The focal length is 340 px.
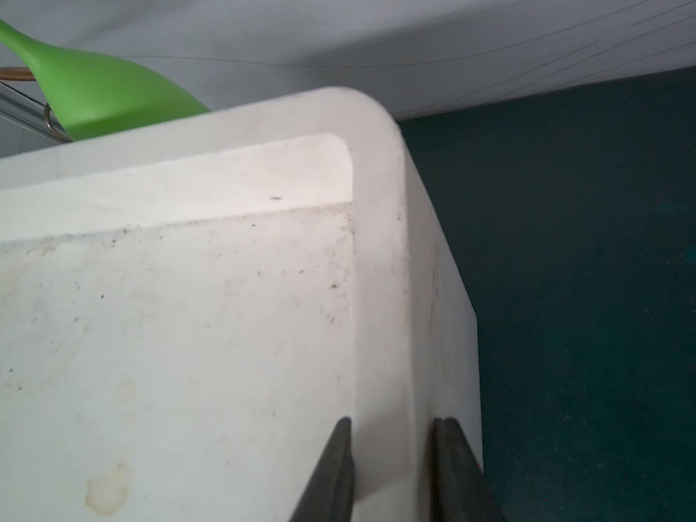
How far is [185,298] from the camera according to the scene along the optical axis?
150 millimetres

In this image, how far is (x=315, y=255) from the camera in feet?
0.44

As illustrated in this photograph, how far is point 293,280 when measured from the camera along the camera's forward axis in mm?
134

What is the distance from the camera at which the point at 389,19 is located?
0.34 meters

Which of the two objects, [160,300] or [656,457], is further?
[656,457]

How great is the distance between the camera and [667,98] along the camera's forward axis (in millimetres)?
291

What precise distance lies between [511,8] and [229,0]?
296 millimetres

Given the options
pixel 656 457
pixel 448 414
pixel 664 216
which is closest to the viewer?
pixel 448 414

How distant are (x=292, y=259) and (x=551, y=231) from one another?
0.932 feet

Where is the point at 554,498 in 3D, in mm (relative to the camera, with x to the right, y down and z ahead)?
(166, 177, 258)

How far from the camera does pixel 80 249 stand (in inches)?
7.12

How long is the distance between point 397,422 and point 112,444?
4.86 inches

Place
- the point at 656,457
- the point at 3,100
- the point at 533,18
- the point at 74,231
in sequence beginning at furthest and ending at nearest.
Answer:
the point at 3,100 > the point at 533,18 > the point at 656,457 > the point at 74,231

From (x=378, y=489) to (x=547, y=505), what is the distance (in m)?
0.28

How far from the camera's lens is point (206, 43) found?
443mm

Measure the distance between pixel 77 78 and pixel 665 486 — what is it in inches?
18.55

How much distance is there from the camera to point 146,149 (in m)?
0.13

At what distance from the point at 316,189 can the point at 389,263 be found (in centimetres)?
5.3

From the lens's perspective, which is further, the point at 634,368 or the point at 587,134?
the point at 587,134

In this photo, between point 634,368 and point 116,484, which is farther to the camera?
point 634,368

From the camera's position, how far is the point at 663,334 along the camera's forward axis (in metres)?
0.25

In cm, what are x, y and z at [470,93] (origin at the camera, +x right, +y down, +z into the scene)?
(15.3, -19.3, 39.6)

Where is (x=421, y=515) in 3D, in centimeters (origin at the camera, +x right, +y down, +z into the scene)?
(1.7, 5.2, 7.4)
